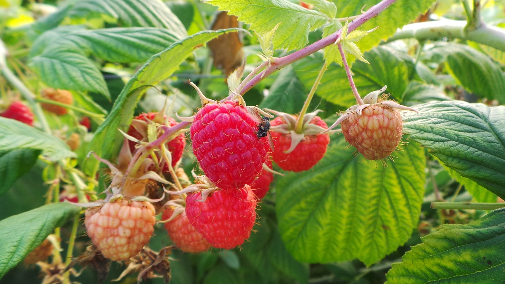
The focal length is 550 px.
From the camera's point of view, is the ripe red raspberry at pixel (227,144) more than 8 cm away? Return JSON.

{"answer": true}

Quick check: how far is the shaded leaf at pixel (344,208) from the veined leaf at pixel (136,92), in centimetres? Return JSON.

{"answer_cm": 8.6}

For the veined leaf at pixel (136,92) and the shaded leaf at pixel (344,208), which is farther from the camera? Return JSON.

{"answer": "shaded leaf"}

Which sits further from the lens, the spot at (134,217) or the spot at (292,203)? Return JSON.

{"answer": "spot at (292,203)"}

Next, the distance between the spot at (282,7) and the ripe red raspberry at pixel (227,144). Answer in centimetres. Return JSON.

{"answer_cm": 4.3}

